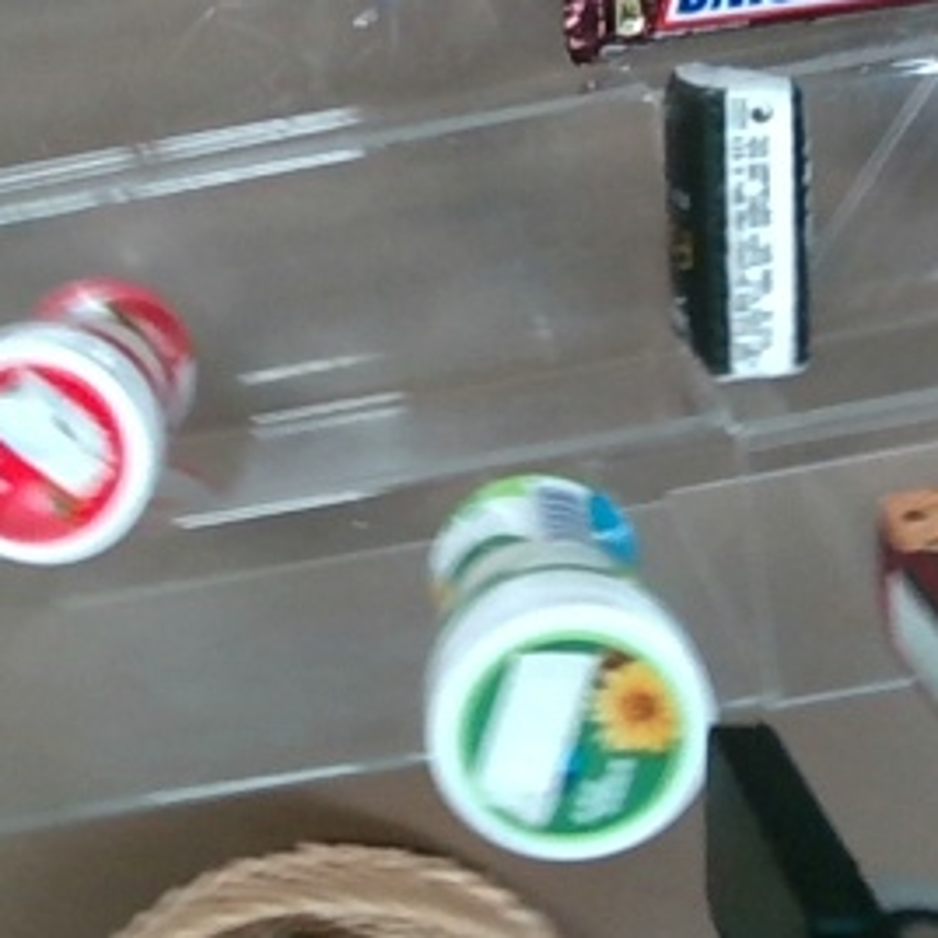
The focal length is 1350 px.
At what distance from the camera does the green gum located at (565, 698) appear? ~25.8 centimeters.
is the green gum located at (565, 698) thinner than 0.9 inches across No.
